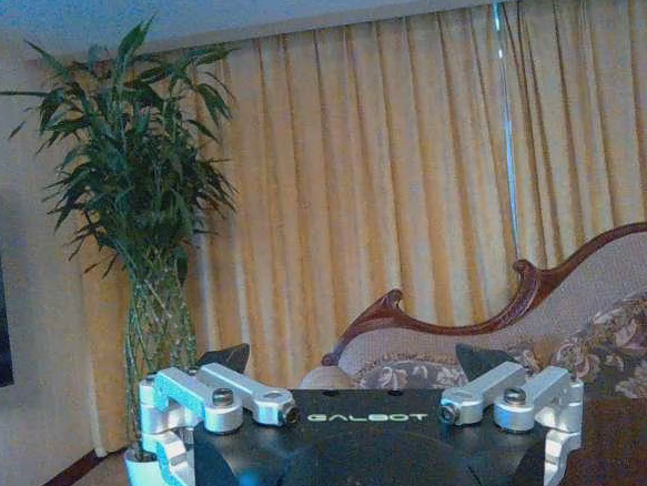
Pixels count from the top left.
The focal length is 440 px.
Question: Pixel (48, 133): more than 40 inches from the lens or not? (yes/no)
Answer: Yes.

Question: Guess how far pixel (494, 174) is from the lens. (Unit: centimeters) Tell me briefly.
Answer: The distance from the camera to pixel (494, 174) is 235 centimeters.

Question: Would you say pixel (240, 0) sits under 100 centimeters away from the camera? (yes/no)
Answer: No.

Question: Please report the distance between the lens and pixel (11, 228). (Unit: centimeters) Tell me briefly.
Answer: The range from the camera to pixel (11, 228) is 217 centimeters.

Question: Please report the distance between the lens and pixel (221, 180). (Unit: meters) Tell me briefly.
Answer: The depth of pixel (221, 180) is 2.08 meters.

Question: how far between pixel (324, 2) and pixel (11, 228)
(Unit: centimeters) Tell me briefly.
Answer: The real-world distance between pixel (324, 2) and pixel (11, 228) is approximately 189 centimeters.

